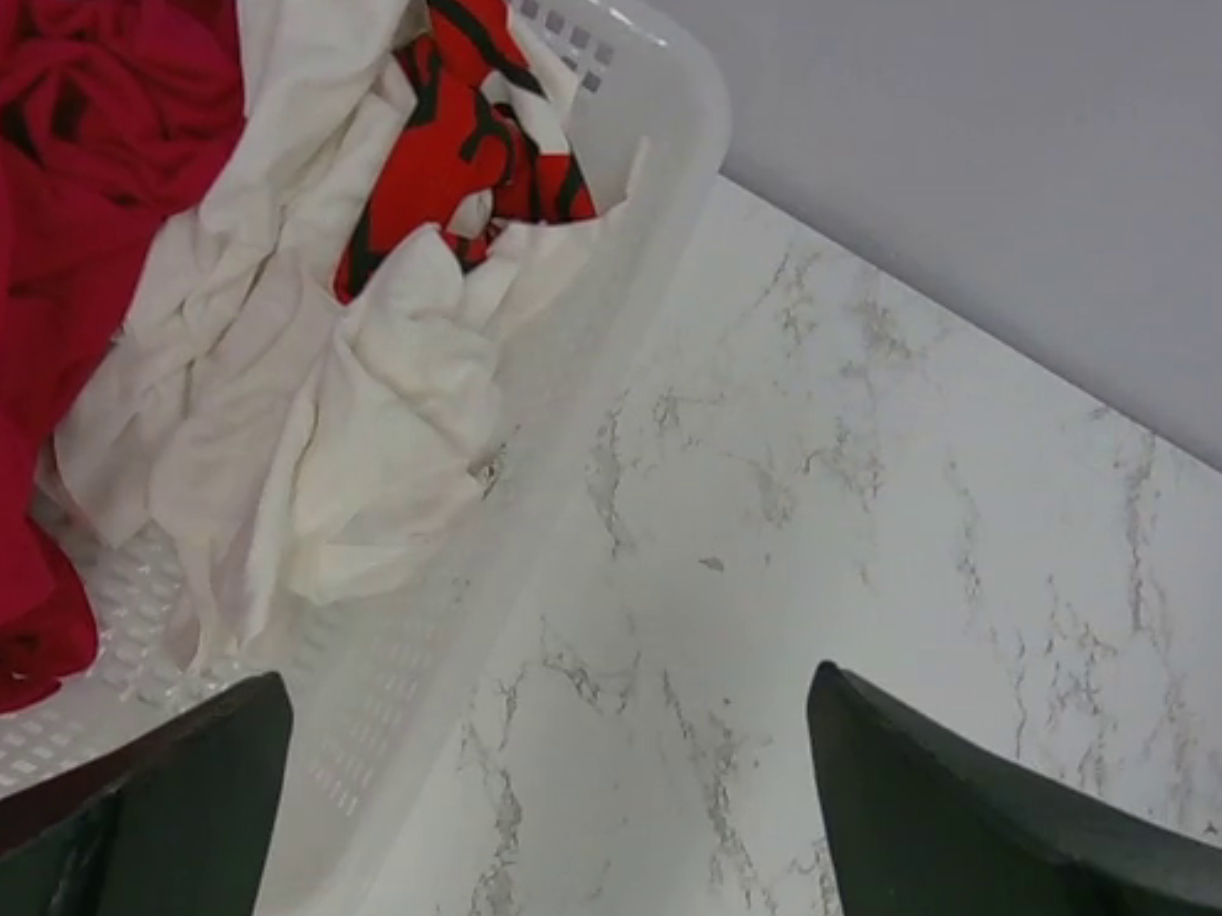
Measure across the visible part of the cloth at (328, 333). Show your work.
Real size: about 13.7 cm
Endpoints: (148, 260), (498, 403)
Size in pixels = sqrt((498 - 148)^2 + (403 - 260)^2) = 378 px
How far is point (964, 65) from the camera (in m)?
0.348
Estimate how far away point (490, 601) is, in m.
0.311
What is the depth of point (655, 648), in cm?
43.0
